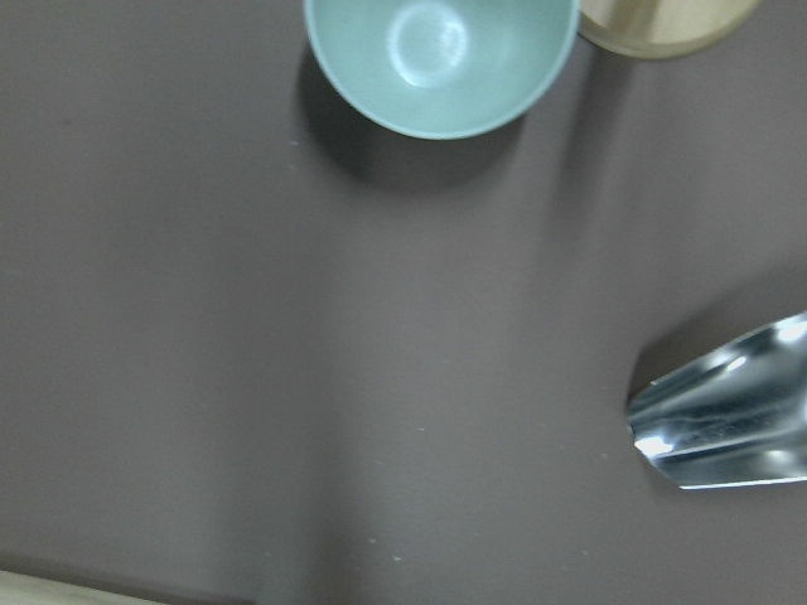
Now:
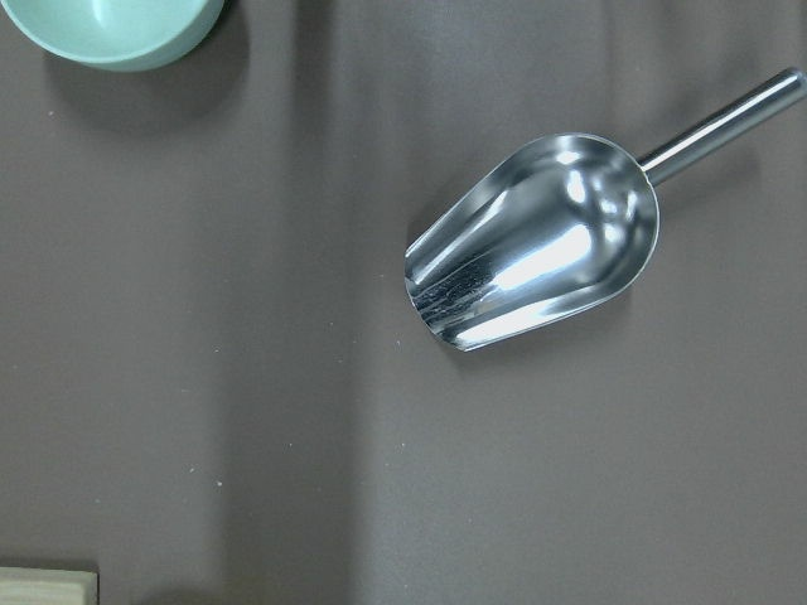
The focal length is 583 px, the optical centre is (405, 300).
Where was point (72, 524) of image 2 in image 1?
[239, 572]
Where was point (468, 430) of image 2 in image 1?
[648, 551]
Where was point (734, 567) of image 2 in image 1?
out of view
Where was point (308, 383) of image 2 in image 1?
[506, 479]
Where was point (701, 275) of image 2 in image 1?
out of view
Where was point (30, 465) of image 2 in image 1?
[205, 507]
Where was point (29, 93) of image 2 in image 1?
[271, 113]
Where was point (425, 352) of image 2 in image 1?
[628, 470]
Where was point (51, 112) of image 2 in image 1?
[292, 141]
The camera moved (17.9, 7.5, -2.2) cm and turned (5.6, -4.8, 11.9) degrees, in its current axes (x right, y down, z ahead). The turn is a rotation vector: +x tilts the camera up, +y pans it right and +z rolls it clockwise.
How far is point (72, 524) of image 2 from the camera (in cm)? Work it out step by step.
Same point in image 1: (239, 572)
Lens distortion: small
Corrected for the turn = (239, 572) rotated by (-5.6, 4.8, -11.9) degrees = (350, 664)
Shift in x = 350 - 72 = 278 px
Pixels from centre = 350 - 405 = -55 px
Depth = (focal length * move right - pixels from centre * move ahead) / shift = (583 * 17.9 - (-55) * (-2.2)) / 278 = (10435.7 - 121) / 278 = 10314.7 / 278 = 37.1 cm
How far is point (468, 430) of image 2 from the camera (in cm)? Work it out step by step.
Same point in image 1: (648, 551)
Lens distortion: small
Corrected for the turn = (648, 551) rotated by (-5.6, 4.8, -11.9) degrees = (778, 567)
Shift in x = 778 - 468 = 310 px
Pixels from centre = 778 - 405 = 373 px
Depth = (focal length * move right - pixels from centre * move ahead) / shift = (583 * 17.9 - 373 * (-2.2)) / 310 = (10435.7 - (-820.6)) / 310 = 11256.3 / 310 = 36.3 cm
